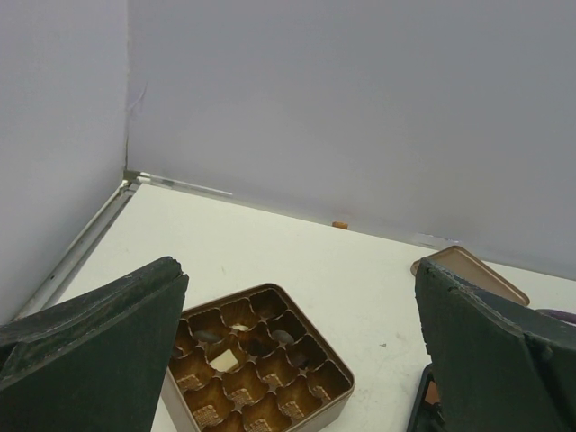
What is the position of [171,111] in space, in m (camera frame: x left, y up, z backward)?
(0.212, 0.192, -0.726)

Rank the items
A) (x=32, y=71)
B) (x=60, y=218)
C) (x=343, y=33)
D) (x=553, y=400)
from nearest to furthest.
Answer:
(x=553, y=400), (x=32, y=71), (x=60, y=218), (x=343, y=33)

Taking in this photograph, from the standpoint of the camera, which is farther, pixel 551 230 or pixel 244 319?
pixel 551 230

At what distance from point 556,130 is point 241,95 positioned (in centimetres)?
58.9

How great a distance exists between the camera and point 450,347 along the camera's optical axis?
4.21 inches

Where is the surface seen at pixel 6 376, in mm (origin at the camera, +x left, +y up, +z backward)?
(46, -27, -66)

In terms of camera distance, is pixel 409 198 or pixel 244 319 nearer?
pixel 244 319

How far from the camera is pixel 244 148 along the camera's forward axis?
760mm

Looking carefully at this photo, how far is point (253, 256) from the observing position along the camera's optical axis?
0.67m

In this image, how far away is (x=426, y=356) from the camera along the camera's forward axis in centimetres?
57.0

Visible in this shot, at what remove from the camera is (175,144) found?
0.76 meters

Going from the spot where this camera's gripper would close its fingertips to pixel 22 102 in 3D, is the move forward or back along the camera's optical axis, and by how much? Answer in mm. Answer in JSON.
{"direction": "forward", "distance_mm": 287}

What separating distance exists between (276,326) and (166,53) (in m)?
0.49

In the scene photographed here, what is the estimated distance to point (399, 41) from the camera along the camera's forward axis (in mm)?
636

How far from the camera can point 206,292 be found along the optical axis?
57.6 centimetres

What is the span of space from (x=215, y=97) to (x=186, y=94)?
0.05 m

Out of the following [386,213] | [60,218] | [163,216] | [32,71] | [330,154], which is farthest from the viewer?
[386,213]

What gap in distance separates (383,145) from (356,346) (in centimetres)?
38.1

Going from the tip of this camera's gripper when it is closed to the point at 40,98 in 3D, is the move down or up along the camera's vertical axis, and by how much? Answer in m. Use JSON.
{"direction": "up", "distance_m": 0.155}

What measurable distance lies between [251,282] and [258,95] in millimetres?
329

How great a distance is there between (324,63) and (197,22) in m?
0.22

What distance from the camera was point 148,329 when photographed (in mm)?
119

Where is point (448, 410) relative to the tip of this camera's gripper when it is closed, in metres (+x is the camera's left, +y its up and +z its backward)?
(-0.043, -0.038, 0.041)

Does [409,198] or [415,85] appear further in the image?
[409,198]

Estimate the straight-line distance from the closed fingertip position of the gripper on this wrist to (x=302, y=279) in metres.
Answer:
0.51

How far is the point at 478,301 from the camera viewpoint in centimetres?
9.4

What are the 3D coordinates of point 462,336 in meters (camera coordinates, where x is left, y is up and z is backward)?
(-0.046, -0.031, -0.099)
